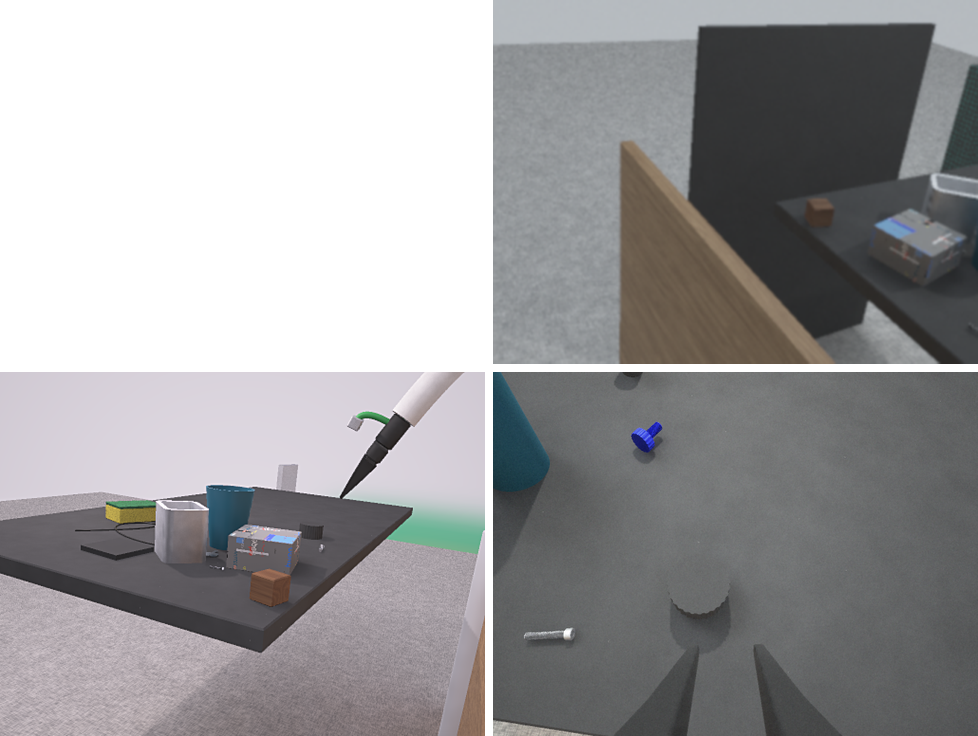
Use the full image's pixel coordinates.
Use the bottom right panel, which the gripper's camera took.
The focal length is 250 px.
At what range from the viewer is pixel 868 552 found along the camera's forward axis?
274mm

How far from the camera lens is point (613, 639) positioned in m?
0.214

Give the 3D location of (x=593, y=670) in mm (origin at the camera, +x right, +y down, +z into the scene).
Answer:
(-114, 93, 204)

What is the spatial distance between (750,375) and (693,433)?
0.458 ft

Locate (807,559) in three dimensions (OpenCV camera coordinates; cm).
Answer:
(7.4, 0.5, 26.3)

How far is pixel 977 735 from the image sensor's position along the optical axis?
21.7 cm

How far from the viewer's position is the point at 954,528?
30.0 centimetres

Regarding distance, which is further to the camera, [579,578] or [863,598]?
[863,598]

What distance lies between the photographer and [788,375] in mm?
372

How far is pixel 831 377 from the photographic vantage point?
382mm

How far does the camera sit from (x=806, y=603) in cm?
24.5

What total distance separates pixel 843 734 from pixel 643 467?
318 mm

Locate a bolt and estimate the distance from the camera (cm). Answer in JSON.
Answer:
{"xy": [551, 634], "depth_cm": 20.3}

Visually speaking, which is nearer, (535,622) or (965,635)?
(535,622)

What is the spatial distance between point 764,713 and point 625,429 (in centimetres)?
32.4

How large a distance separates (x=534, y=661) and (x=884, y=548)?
34.4 cm

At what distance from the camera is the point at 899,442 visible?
1.134ft
